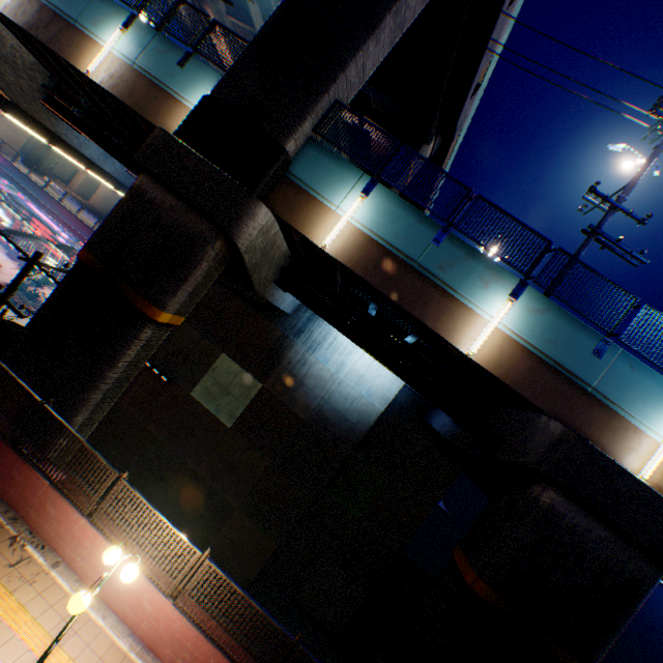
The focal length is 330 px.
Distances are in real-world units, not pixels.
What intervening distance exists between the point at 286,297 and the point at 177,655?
12337 mm

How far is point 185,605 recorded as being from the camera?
7094 millimetres

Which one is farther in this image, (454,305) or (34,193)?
(34,193)

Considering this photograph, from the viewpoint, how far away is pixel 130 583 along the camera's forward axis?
277 inches

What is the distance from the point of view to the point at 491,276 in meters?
9.14

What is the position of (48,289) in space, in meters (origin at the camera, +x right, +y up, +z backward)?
(-27.91, 4.13, -32.66)

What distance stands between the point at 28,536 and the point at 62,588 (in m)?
1.41

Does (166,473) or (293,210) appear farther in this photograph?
(166,473)

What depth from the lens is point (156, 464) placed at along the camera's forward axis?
1866 centimetres

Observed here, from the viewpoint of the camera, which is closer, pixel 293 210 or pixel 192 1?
pixel 293 210

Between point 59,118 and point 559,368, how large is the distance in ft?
76.9

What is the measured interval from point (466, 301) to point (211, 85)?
33.9 feet

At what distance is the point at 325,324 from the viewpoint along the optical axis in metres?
18.4

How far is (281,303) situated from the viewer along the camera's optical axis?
1577 cm

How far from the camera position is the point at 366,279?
374 inches

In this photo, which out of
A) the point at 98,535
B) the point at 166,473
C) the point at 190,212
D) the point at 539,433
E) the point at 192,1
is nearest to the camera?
the point at 98,535

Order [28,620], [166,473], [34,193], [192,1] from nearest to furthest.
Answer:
[28,620] < [166,473] < [192,1] < [34,193]

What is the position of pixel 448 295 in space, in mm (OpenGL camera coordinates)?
(3249, 996, -9242)

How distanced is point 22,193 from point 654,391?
4434 centimetres

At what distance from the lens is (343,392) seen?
59.1 ft

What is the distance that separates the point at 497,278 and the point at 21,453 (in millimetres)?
12412

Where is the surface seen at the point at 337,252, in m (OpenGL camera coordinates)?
(0.17, 2.31, -9.66)

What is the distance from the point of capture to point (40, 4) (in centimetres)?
1144
